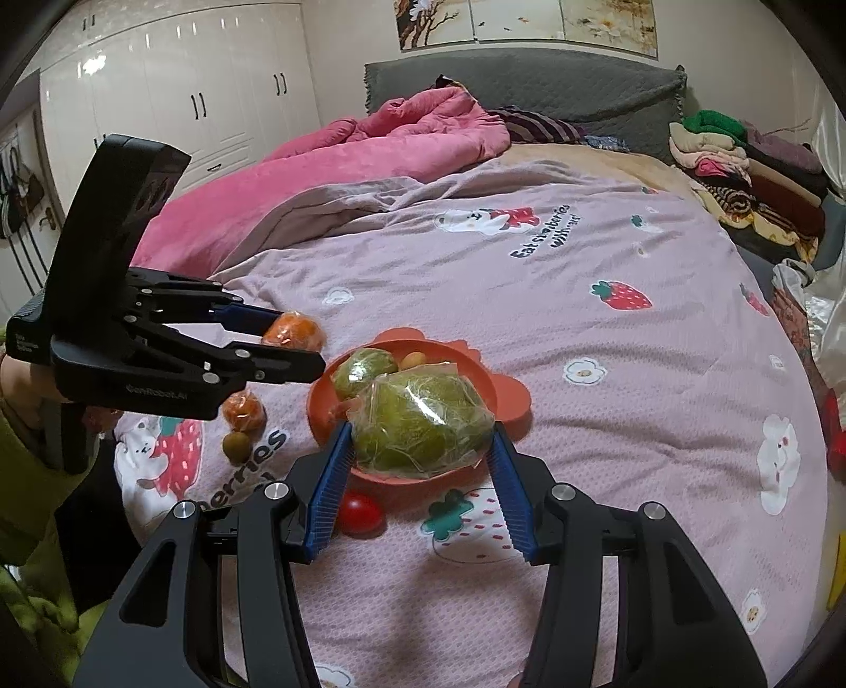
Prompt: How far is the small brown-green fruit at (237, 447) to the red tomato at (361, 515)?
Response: My estimate is 12.7 cm.

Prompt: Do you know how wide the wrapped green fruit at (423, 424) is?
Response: 4.6 cm

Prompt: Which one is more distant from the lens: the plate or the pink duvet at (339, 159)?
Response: The pink duvet is deeper.

